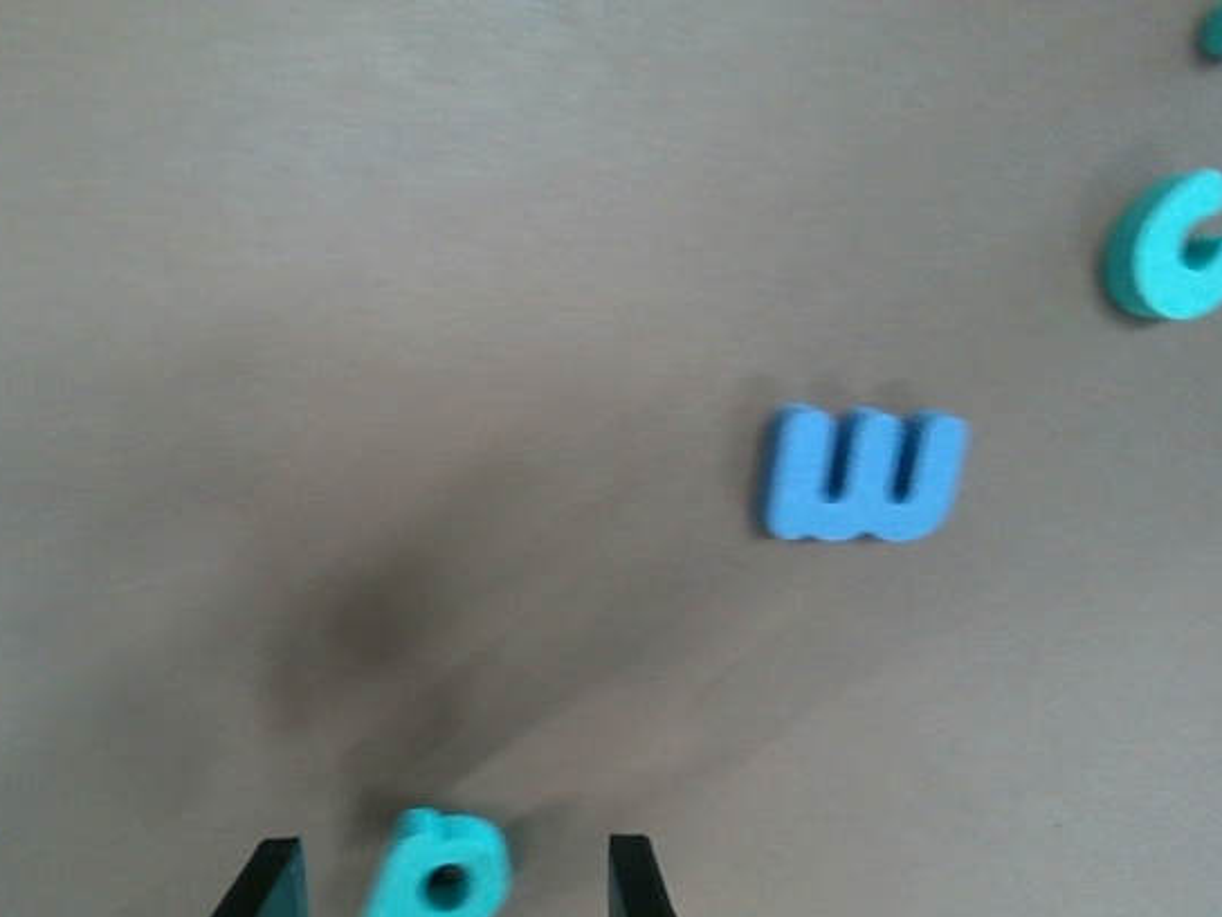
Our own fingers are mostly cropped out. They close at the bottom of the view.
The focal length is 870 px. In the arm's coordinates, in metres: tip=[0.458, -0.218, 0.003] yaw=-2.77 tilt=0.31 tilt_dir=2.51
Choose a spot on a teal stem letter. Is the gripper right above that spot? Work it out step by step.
Teal stem letter: pixel (436, 879)
Spot straight below the gripper: (454, 860)
Offset right in the picture ≈ -0.004 m
Offset up in the picture ≈ -0.009 m
Picture right, in the arm's axes = (cos(yaw), sin(yaw)) = (cos(-2.77), sin(-2.77)) = (-0.932, -0.363)
Picture up, in the arm's axes = (-sin(yaw), cos(yaw)) = (0.363, -0.932)
Move = offset right × picture right + offset up × picture up = -0.004 × (-0.932, -0.363) + (-0.009) × (0.363, -0.932) = (0.000, 0.010) m
New position = tip + move = (0.458, -0.218) + (0.000, 0.010) = (0.458, -0.208) m
Distance to move = √(0.000² + 0.010²) = 0.010 m
Lined up (within 0.02 m)? 0.010 < 0.02, so yes
